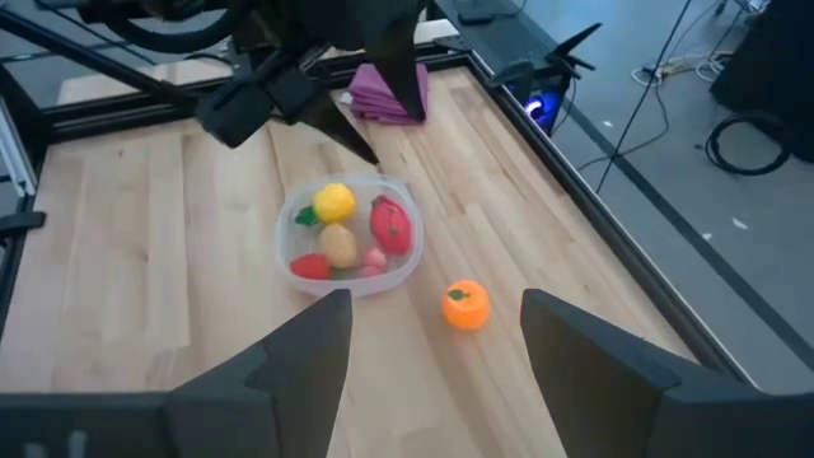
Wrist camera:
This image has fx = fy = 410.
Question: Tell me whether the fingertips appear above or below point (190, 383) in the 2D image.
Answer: above

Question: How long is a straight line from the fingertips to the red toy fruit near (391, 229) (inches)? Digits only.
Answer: 16

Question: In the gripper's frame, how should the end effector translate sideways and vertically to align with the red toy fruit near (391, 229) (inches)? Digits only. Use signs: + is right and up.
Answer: [-1, -5]

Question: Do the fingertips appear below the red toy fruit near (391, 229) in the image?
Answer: yes

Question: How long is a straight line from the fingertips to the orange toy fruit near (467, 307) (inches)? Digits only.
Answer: 13

